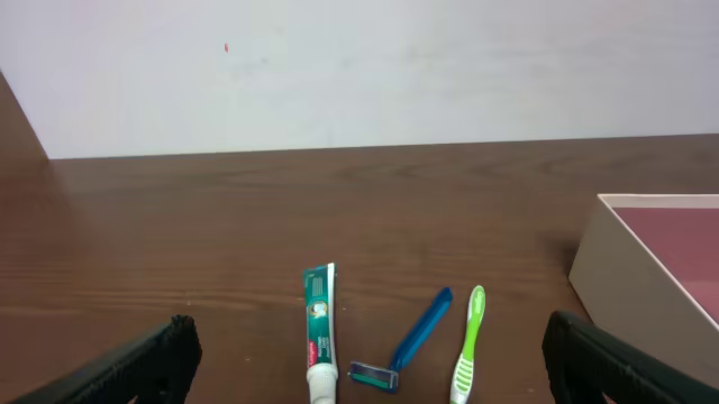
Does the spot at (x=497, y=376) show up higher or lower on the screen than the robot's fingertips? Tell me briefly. The spot at (x=497, y=376) is lower in the shot.
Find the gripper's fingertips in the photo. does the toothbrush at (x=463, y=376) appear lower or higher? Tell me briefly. In the photo, the toothbrush at (x=463, y=376) appears lower than the gripper's fingertips.
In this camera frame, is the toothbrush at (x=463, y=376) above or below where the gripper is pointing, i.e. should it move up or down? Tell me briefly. Down, toward the toothbrush at (x=463, y=376).
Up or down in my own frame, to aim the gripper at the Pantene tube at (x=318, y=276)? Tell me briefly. Move down.
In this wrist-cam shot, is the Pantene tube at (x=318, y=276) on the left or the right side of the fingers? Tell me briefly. Pretty sure it's left.
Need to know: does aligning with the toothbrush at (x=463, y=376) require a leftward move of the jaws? No.
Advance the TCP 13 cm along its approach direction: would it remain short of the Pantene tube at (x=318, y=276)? Yes.
